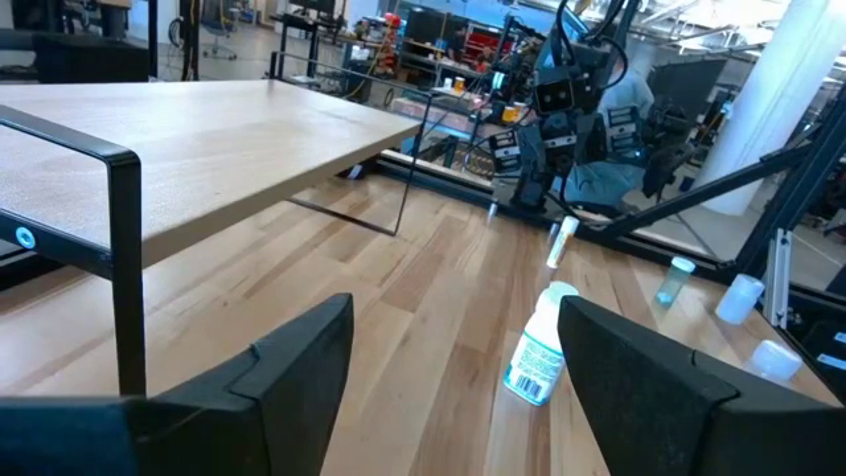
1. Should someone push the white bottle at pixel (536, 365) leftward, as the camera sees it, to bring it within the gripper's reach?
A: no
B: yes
B
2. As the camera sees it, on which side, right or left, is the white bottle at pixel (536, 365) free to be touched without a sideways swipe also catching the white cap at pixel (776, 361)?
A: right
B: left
B
